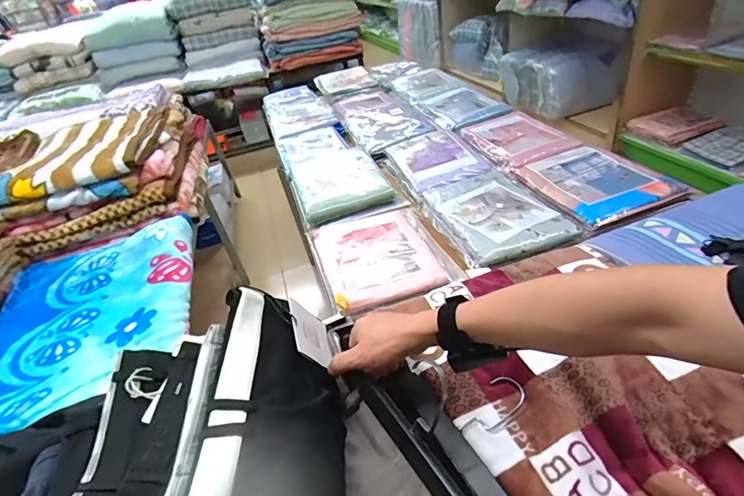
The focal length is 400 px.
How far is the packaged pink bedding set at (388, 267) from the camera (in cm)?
104.1
